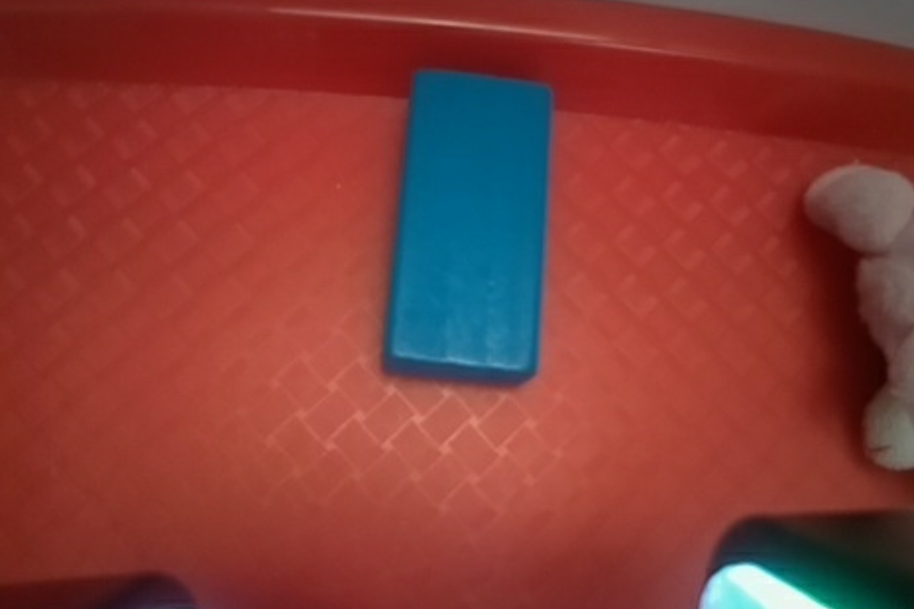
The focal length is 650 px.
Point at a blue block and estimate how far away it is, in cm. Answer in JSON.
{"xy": [472, 222], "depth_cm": 12.8}
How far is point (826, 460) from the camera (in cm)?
14.1
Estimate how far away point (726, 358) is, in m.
0.142
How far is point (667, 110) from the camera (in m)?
0.145
